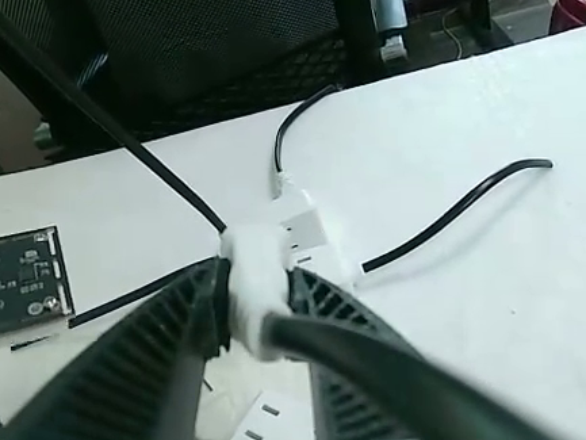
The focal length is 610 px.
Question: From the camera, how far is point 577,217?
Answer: 0.293 metres

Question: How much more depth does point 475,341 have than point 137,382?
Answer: 0.164 metres

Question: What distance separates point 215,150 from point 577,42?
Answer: 0.255 metres

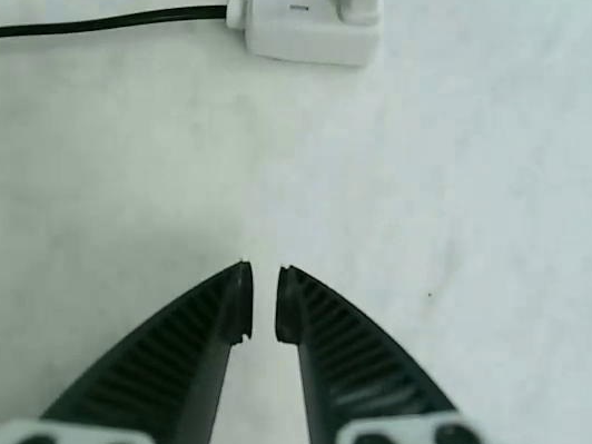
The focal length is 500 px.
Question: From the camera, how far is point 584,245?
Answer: 0.176 metres

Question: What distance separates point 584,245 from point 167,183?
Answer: 0.145 metres

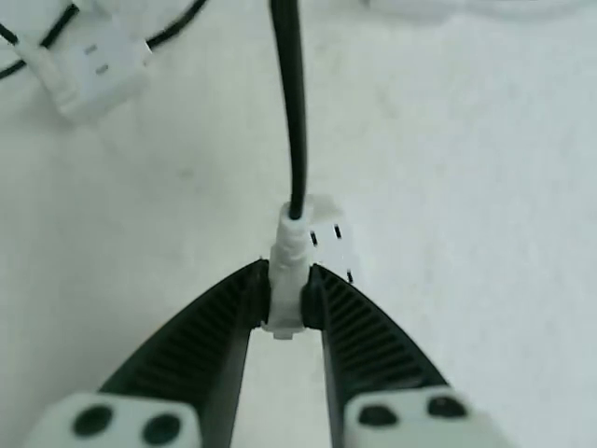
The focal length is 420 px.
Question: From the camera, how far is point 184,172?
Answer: 0.225 metres

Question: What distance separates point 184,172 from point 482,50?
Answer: 0.174 metres

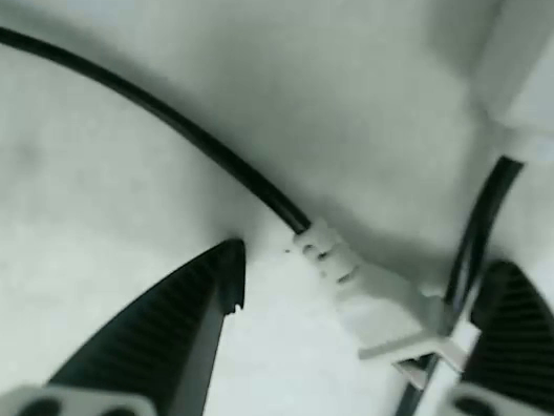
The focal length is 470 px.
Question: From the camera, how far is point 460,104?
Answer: 0.100 metres

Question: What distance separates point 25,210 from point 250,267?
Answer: 0.060 metres

